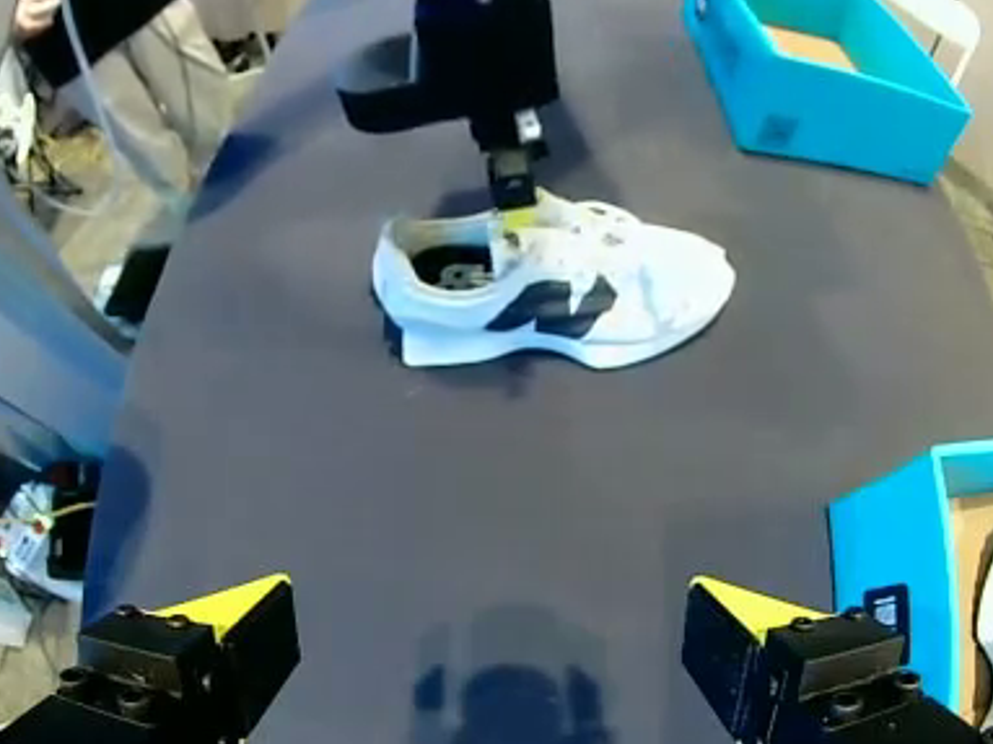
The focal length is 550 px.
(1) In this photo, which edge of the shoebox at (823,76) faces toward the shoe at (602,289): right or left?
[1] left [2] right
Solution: [1] left
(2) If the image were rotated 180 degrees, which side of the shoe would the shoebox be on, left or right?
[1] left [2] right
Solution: [1] left
